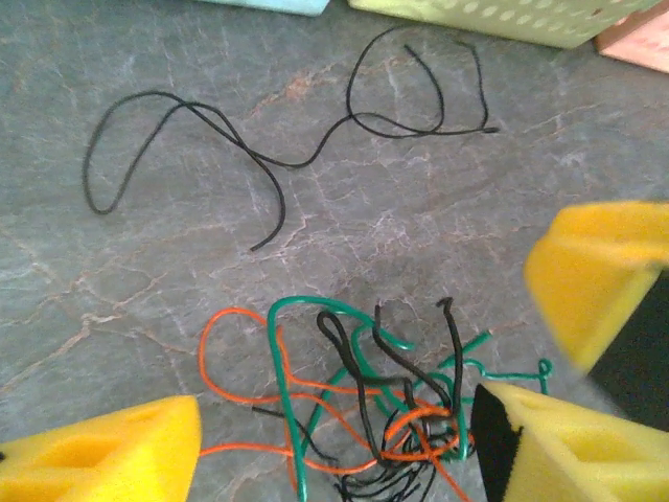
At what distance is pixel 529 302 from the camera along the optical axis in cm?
25.5

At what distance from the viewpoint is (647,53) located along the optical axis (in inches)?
12.61

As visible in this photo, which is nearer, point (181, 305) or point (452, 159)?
point (181, 305)

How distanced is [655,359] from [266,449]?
15.0cm

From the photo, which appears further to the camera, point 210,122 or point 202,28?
point 202,28

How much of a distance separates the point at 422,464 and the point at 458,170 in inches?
6.52

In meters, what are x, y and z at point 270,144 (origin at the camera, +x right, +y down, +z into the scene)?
(-0.030, -0.055, 0.209)

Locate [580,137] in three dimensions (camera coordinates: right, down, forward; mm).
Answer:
(185, -84, 300)

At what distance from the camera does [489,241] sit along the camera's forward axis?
0.825ft

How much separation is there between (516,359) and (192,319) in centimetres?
18.6

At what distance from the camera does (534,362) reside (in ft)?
0.815

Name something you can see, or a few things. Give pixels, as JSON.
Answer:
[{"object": "loose black cable", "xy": [256, 157]}]

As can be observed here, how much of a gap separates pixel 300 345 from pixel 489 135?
18.2 cm

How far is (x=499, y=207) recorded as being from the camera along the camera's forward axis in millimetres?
259

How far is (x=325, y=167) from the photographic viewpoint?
219mm

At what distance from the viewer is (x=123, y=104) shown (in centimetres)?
18.6

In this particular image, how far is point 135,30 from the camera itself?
0.194 meters

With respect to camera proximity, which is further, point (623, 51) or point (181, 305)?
point (623, 51)
